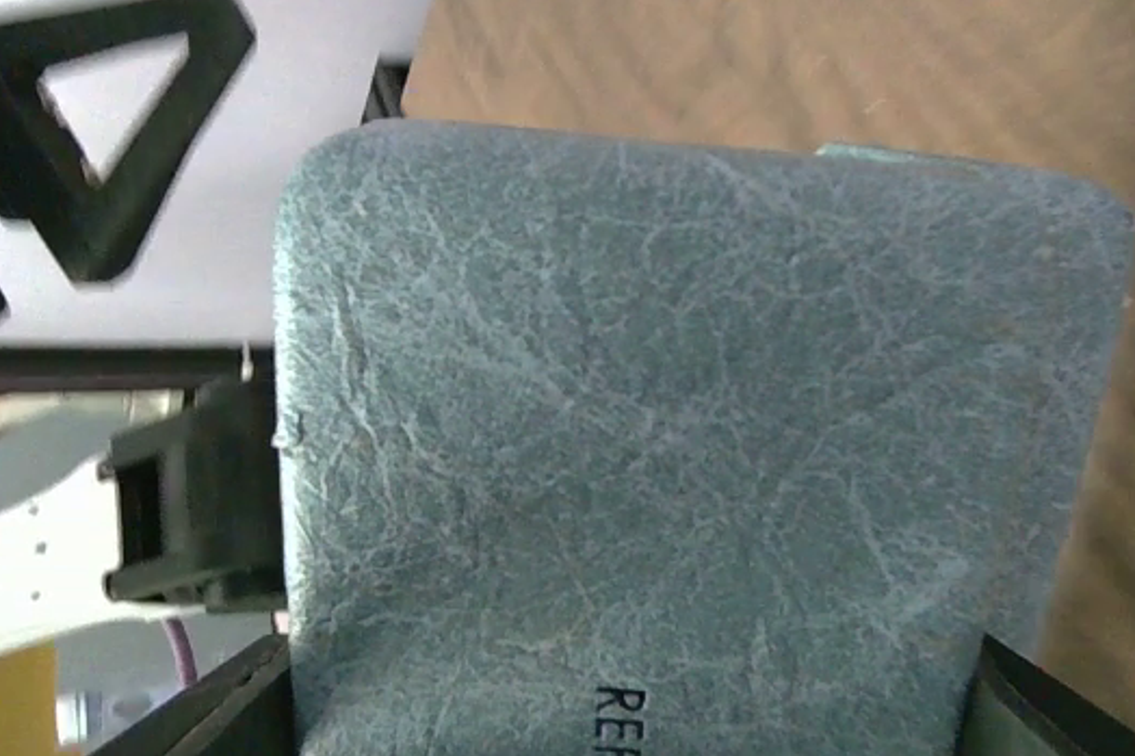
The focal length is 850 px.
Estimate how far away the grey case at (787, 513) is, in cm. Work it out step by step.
Actual size ~ 7.1 cm
Edges: (287, 502), (1067, 520)
Size in the image = sqrt((1067 - 287)**2 + (520 - 502)**2) = 780 px
Depth = focal length * actual size / size in the image = 850 * 7.1 / 780 = 7.7 cm
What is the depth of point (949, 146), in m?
0.196
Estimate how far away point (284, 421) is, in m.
0.075
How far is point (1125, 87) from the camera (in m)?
0.163
